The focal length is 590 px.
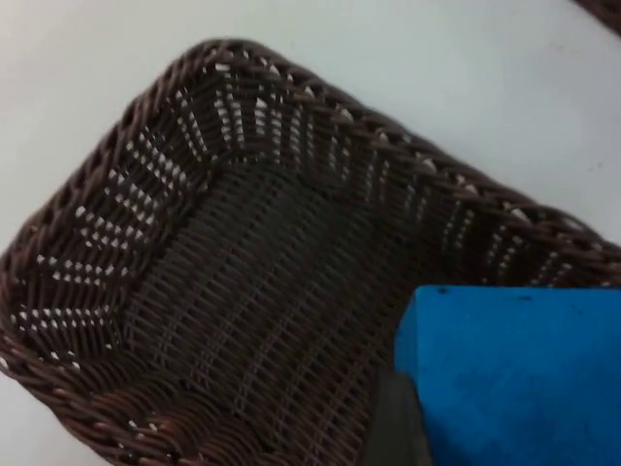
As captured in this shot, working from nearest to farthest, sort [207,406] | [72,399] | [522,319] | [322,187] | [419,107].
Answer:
[522,319]
[72,399]
[207,406]
[322,187]
[419,107]

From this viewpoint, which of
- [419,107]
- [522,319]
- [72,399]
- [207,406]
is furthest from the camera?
[419,107]

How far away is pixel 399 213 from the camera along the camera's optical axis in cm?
30.0

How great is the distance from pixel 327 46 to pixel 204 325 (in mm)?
188

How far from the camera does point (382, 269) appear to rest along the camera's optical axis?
0.309 meters

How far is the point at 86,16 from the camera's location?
0.385 m

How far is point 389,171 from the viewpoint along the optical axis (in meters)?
0.284

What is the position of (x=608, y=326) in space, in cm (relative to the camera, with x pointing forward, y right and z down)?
(10.2, 5.1, 1.3)

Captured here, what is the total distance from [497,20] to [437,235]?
0.159m

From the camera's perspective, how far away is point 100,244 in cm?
29.6

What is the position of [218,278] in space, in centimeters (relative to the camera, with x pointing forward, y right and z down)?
(31.2, -4.8, 1.5)

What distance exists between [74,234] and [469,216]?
18.5 centimetres

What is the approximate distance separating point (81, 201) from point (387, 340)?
6.38 inches

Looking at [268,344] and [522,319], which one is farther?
[268,344]

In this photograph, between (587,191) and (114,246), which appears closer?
(114,246)

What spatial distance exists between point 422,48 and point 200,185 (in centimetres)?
16.0

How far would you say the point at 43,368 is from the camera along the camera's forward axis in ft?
0.827

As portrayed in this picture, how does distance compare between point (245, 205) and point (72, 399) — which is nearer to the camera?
point (72, 399)

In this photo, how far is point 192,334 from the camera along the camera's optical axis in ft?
0.995

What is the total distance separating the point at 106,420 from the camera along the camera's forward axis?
242 mm

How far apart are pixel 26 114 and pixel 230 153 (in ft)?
0.446

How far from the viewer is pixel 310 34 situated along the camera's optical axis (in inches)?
14.57

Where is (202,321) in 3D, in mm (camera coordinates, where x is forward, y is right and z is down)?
(306, -55, 37)
